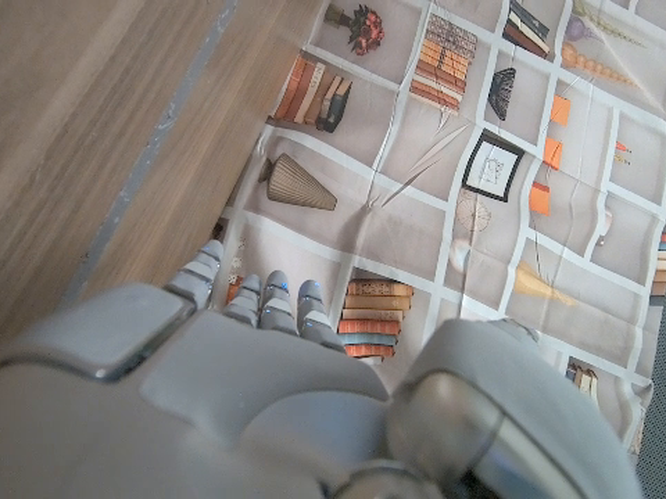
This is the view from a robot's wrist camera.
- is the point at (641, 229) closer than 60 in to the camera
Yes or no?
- yes
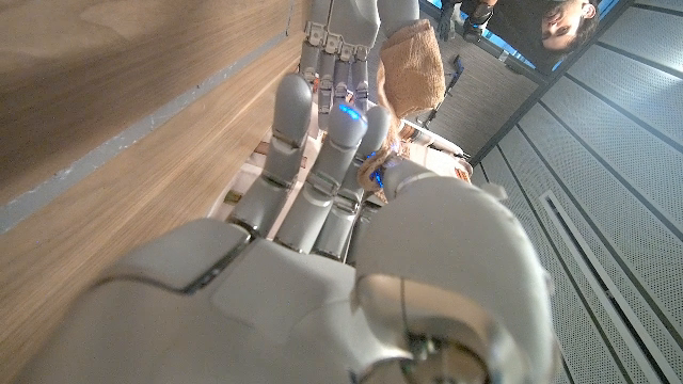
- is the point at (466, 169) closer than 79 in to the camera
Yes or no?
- yes
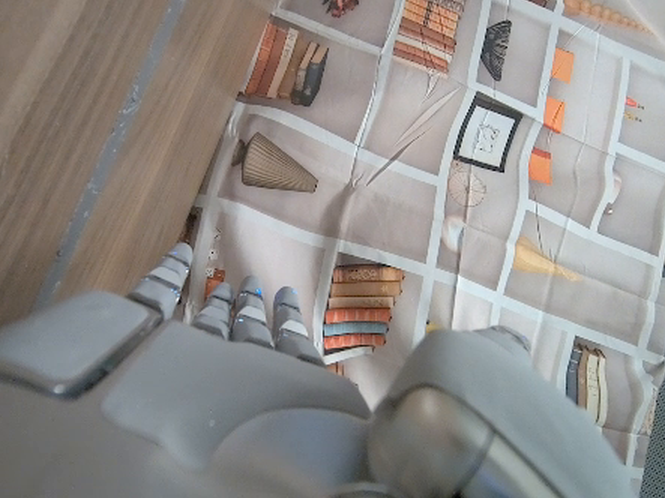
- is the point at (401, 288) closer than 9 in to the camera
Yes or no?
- no
